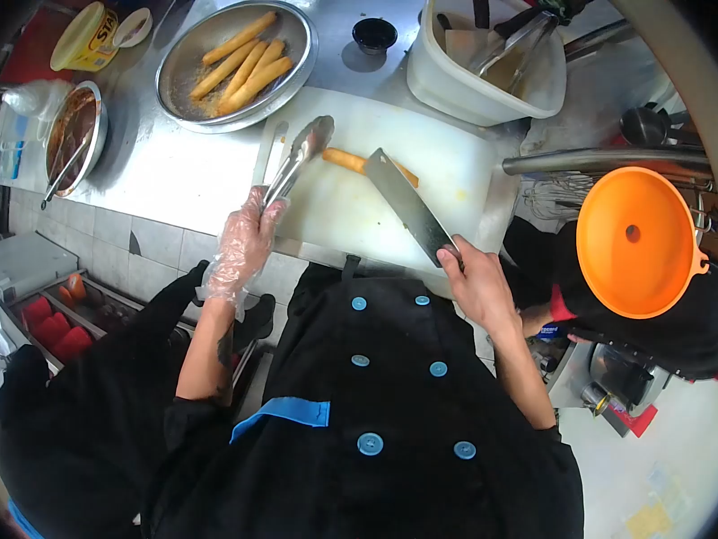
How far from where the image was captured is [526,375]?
0.964 ft

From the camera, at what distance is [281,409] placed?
19.7cm

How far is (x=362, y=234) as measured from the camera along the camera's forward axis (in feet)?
1.47

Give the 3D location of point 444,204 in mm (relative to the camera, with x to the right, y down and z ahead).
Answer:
(145, -111, 447)

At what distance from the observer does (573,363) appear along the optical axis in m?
0.97

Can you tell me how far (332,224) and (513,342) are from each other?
317mm

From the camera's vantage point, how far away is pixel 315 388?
0.23 metres

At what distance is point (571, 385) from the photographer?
0.98 meters

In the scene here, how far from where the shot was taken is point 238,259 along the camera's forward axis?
33.4 cm

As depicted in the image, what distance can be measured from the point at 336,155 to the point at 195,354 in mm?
353

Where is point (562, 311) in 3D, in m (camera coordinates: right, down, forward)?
(0.447, 0.085, 0.481)

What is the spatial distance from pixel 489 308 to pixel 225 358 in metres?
0.35

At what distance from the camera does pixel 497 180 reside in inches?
17.41

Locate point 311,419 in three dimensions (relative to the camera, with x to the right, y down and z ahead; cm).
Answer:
(-3.8, 11.8, 19.3)

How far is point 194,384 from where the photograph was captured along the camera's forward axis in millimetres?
304

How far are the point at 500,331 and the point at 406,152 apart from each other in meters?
0.31

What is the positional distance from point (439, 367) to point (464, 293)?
0.316ft
